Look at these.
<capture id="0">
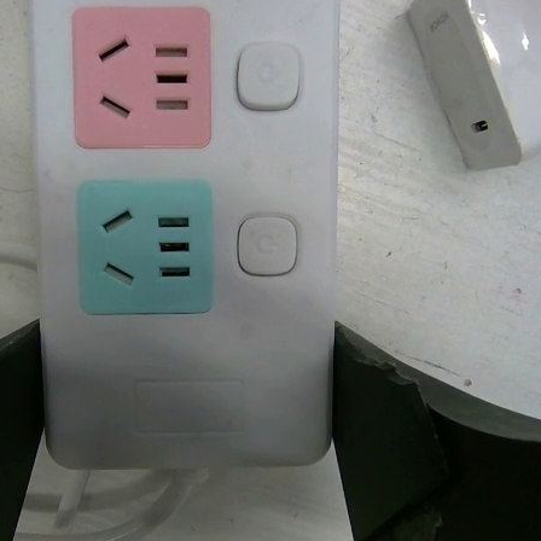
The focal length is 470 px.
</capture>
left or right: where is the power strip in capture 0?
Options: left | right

left

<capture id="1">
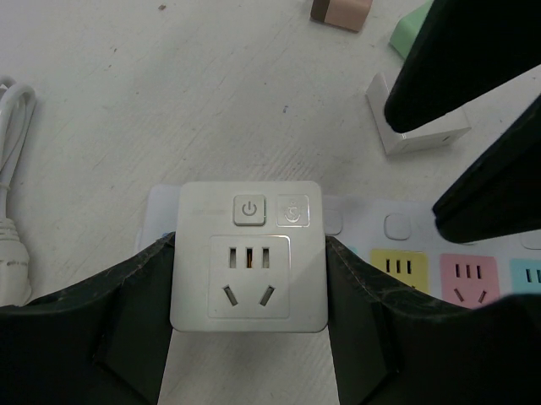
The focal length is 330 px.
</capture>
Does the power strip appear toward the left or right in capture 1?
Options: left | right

right

